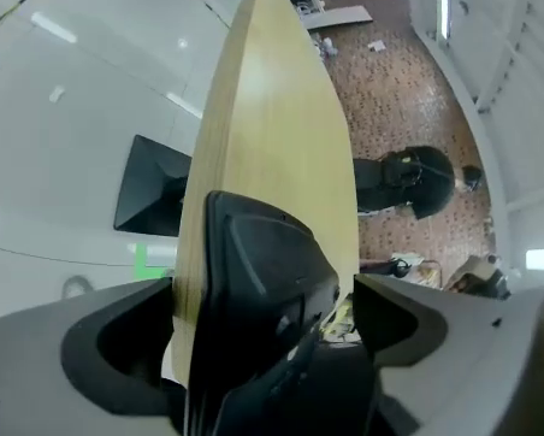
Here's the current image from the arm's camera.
Judge whether point 167,260 lies more than 4 feet away from the camera.

no

I wonder if point 324,42 is further away from the camera than point 414,66.

yes

Guess how far point 377,139 is from the lens. I need it in feet.

8.2

Camera distance of point 253,24? I need it in feet.

0.4

What's the camera's distance to point 370,266? I need it in feet.

5.6

Quick one: depth of point 389,225? I need it in feet.

7.6

